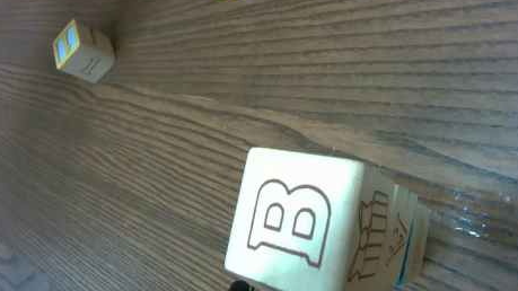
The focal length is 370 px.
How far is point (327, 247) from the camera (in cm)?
7.6
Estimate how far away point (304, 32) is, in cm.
20.0
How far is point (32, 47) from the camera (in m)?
0.372
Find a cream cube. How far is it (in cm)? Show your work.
Location: (82, 45)
Edges: (74, 75), (94, 29)
Size in pixels = sqrt((94 - 74)^2 + (75 - 29)^2) = 50 px
Actual size: about 3.8 cm
Depth = focal length * actual size / size in pixels = 370 * 3.8 / 50 = 28.1 cm
